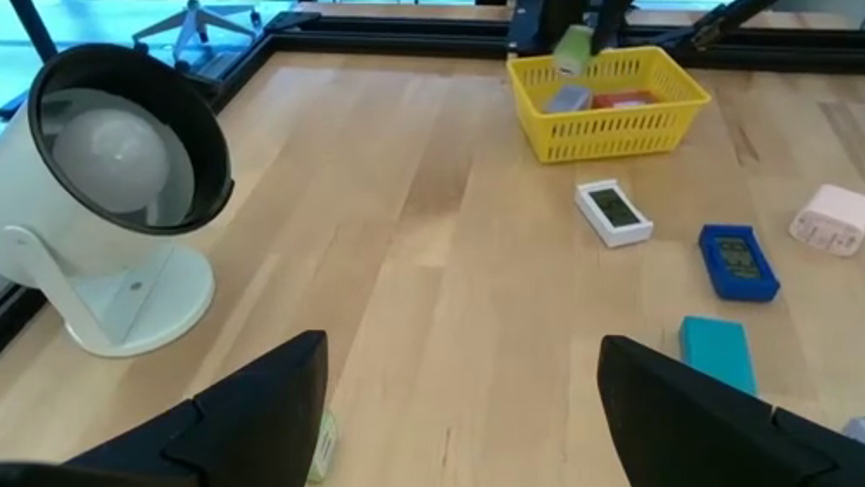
If the gripper must move toward the teal block near (712,339), should it shift left or right in the camera image?
right
Would the white lamp-like fixture near (102,182) have a smaller row number than the teal block near (712,339) in an image array where row 0 is the top?
yes
If someone named the wrong side of the teal block near (712,339) for the white lamp-like fixture near (102,182) from the camera's view, which side would the error say: left or right?
right
Measuring sideways from the white lamp-like fixture near (102,182), which edge of the frame, right or left, could a ruler reach only in the longest distance?
right
